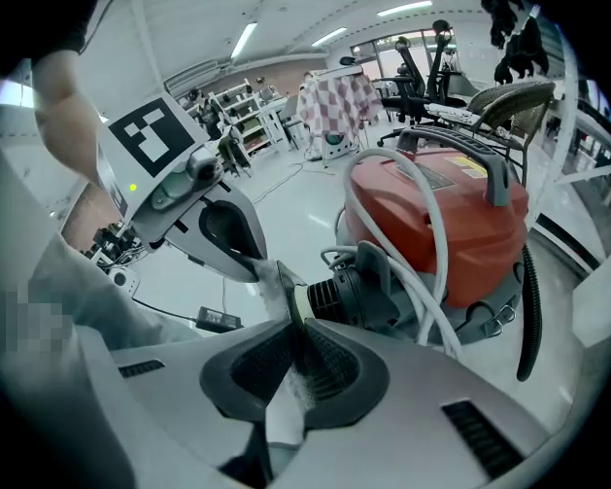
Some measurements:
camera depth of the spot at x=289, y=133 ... 194cm
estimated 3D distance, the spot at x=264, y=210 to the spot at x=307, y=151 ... 126cm
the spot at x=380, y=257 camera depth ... 9cm
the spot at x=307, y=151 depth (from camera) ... 179cm
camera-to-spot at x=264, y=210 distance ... 110cm
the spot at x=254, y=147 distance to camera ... 324cm
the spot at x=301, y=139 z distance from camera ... 256cm
